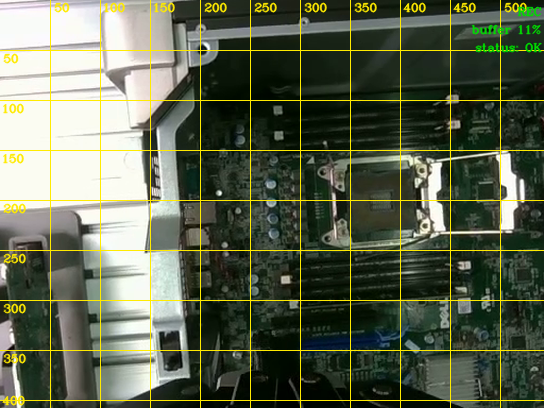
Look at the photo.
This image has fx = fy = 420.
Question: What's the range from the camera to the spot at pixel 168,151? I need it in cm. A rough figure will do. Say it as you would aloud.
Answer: twenty-two centimetres

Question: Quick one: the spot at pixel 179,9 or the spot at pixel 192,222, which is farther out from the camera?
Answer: the spot at pixel 192,222

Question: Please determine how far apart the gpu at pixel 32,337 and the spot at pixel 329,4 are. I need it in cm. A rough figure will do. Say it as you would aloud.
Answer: twenty-nine centimetres

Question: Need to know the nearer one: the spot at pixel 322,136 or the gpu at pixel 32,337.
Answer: the gpu at pixel 32,337

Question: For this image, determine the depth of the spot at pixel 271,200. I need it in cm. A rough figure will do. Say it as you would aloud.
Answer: thirty-four centimetres

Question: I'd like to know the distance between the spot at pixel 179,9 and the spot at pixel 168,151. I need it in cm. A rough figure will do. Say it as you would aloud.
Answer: seven centimetres

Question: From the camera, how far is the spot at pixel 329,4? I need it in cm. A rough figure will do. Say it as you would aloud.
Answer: twenty-one centimetres

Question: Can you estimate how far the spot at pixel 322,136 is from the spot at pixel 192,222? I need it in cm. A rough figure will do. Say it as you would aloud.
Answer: thirteen centimetres

